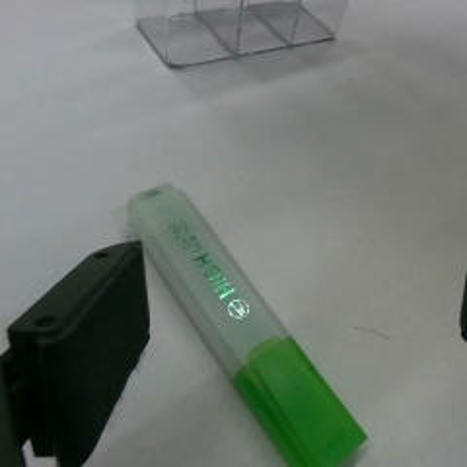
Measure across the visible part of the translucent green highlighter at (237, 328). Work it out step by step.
Actual span ≈ 2.4 cm
Endpoints: (212, 348), (268, 306)
Span in the image = sqrt((268 - 212)^2 + (348 - 306)^2) = 70 px
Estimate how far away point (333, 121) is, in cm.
24.0
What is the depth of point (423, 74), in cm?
28.9
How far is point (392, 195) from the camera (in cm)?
21.1
